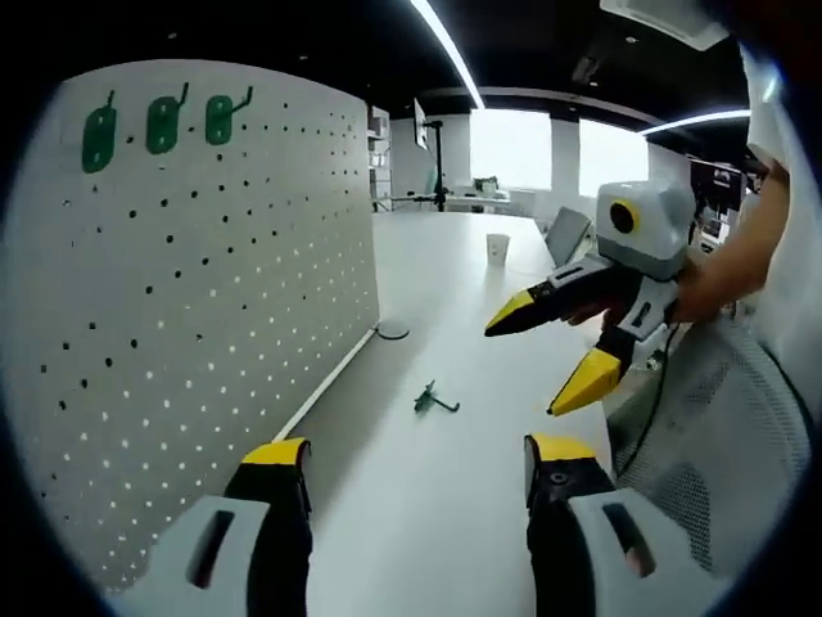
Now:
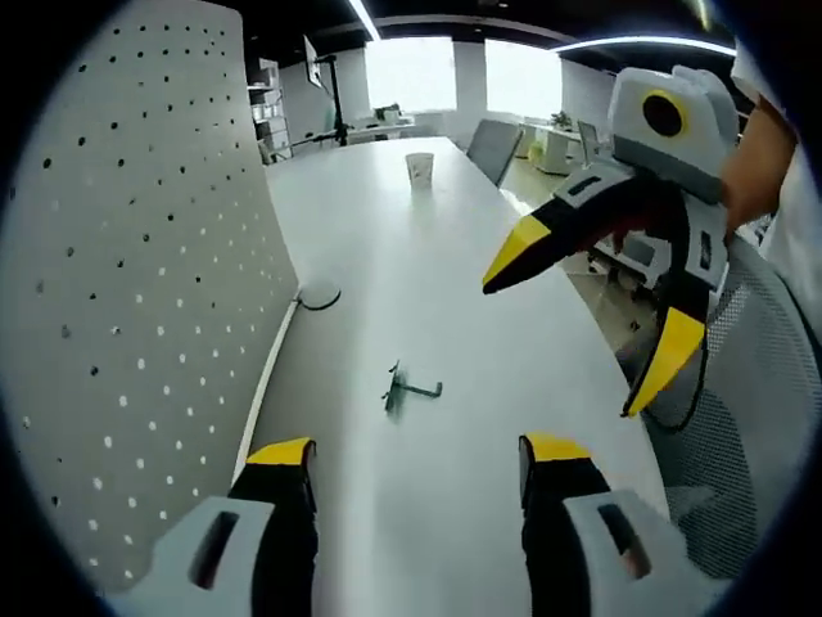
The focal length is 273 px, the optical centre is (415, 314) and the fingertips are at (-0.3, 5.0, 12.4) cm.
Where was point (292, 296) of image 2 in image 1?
[372, 325]
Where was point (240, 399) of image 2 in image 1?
[298, 395]
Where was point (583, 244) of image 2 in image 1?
[566, 315]
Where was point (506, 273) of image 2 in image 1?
[501, 324]
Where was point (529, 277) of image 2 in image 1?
[519, 331]
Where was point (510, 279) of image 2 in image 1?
[504, 329]
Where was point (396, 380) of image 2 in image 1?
[428, 393]
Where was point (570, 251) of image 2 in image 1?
[552, 317]
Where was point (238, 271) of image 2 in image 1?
[330, 291]
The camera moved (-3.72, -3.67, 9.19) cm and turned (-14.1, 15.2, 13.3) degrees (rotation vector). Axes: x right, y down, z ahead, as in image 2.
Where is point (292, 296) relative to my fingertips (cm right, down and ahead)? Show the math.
In image 1: (372, 325)
Lens distortion: too large to triangulate
Depth ~ 30.9 cm
Right of the camera ~ -15.1 cm
Down from the camera ~ -2.2 cm
Offset = (right, down, depth) - fingertips = (-15.1, -2.2, 30.9) - (-0.3, 5.0, 12.4) = (-14.8, -7.2, 18.5) cm
Is that point where the fingertips would close? no
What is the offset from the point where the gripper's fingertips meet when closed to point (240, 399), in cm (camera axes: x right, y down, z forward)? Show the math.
In image 1: (298, 395)
Lens distortion: too large to triangulate
Depth ~ 18.9 cm
Right of the camera ~ -14.8 cm
Down from the camera ~ 7.2 cm
Offset = (right, down, depth) - fingertips = (-14.8, 7.2, 18.9) - (-0.3, 5.0, 12.4) = (-14.5, 2.2, 6.5) cm
Is that point where the fingertips would close? no
